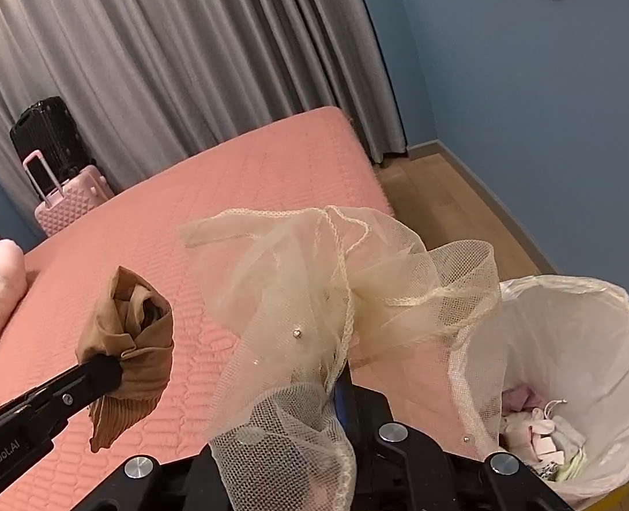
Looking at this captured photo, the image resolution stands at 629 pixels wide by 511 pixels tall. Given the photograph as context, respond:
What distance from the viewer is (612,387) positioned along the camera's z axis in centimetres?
28.9

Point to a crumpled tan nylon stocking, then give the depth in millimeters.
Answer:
[134, 348], 158 millimeters

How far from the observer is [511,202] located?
3.496 feet

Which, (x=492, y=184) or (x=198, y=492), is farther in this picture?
(x=492, y=184)

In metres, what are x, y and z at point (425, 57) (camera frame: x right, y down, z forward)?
(0.482, -0.876, 1.347)

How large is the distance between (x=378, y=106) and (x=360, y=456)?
5.758 feet

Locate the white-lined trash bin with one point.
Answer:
(624, 348)

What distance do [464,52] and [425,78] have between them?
1.788 feet

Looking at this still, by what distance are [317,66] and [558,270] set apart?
4.190ft

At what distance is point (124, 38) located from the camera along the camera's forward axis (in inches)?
51.41

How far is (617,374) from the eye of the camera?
28.0 cm

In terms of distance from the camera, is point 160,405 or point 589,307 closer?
point 589,307

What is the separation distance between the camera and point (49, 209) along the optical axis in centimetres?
151.1

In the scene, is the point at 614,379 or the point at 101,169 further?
the point at 101,169

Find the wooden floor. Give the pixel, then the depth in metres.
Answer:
(440, 204), 1.382 metres

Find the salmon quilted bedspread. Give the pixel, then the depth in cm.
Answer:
[215, 192], 90.3 cm

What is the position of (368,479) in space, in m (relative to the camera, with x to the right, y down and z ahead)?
(0.012, 0.050, 0.068)

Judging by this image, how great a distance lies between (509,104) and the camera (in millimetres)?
828

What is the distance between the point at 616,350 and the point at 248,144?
45.10 inches

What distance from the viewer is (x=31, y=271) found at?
3.886 feet

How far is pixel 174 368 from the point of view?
17.74 inches
